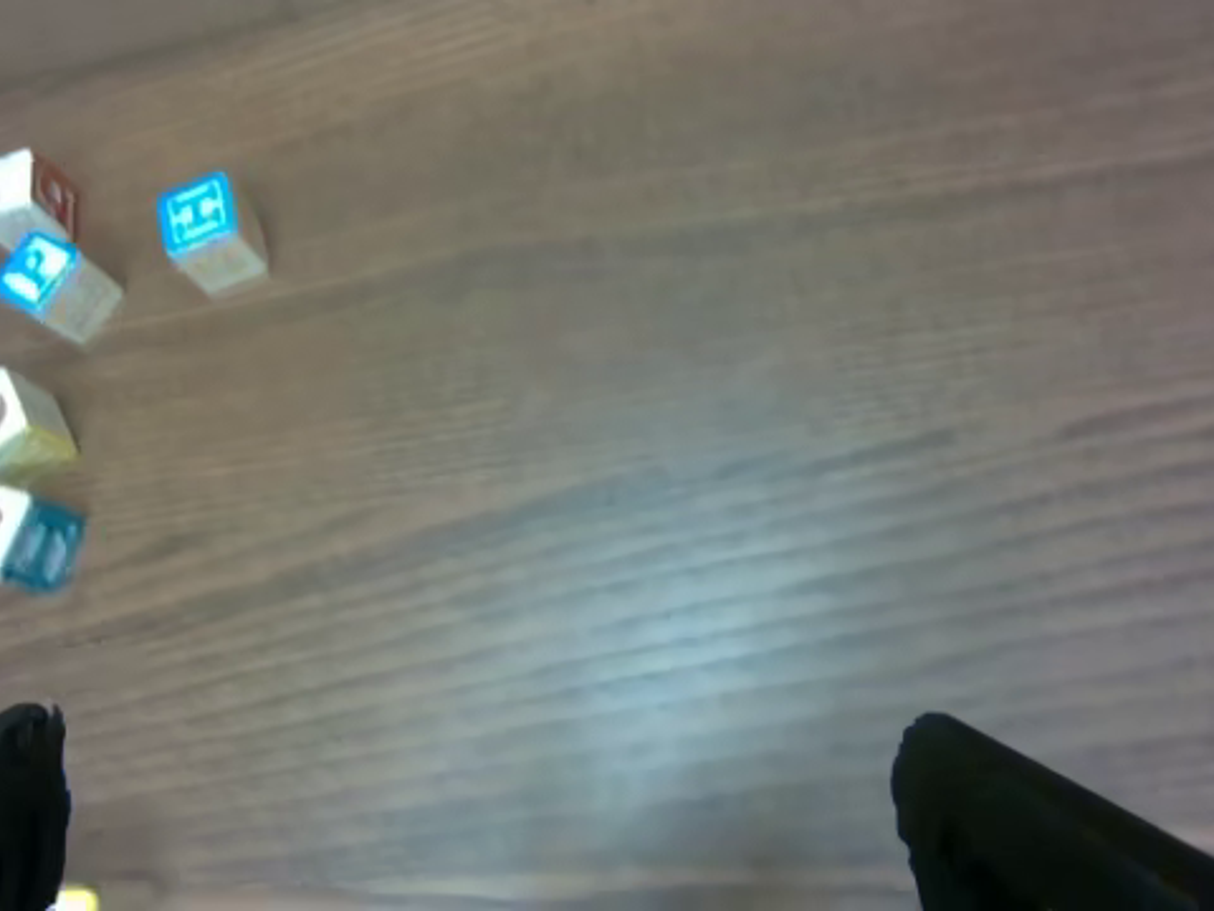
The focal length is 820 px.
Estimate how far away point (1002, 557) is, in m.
0.243
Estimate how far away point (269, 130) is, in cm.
37.3
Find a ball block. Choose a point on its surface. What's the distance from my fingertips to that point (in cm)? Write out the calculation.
Where the fingertips would meet: pixel (501, 753), depth ≈ 9.5 cm
Ball block: pixel (216, 249), depth ≈ 32.0 cm
Ahead = object depth - fingertip depth = 32.0 - 9.5 = 22.5 cm
Right of the fingertips ≈ -11.2 cm
Down from the fingertips ≈ -11.4 cm
Total distance = √(ahead² + right² + down²) = √(22.5² + (-11.2)² + (-11.4)²) = 27.6 cm
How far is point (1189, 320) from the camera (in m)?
0.257
